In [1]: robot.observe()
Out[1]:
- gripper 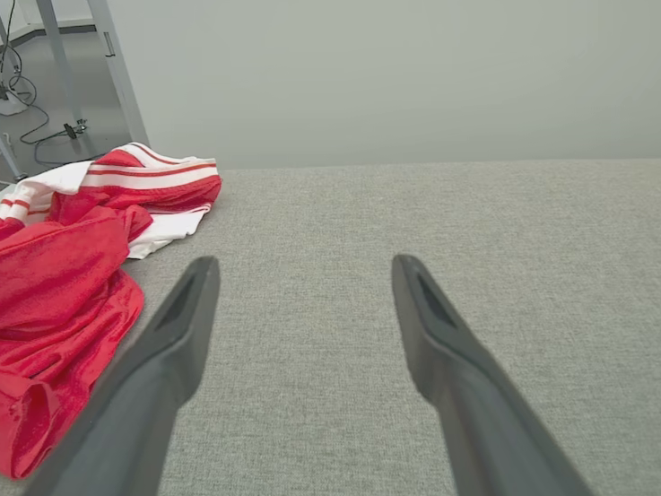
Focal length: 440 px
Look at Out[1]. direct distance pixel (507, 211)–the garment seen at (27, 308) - 35.5 centimetres
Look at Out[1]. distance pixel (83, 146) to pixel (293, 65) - 106.4 centimetres
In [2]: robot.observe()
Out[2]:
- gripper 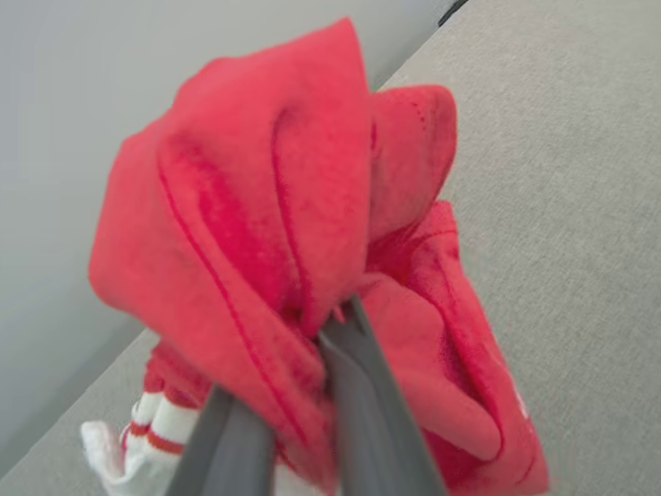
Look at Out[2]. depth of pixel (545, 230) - 33.9 centimetres
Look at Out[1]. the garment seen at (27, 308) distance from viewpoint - 24.4 centimetres
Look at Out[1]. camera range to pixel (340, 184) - 42.3 centimetres
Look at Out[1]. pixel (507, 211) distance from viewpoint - 37.1 centimetres
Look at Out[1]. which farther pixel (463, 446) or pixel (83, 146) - pixel (83, 146)
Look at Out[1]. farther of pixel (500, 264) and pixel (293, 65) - pixel (293, 65)
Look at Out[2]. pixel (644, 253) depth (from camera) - 31.8 centimetres
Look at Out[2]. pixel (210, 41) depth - 47.6 centimetres
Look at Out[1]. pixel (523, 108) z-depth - 63.4 centimetres
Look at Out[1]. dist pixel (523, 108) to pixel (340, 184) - 36.0 centimetres
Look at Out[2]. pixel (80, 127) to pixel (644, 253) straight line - 49.2 centimetres
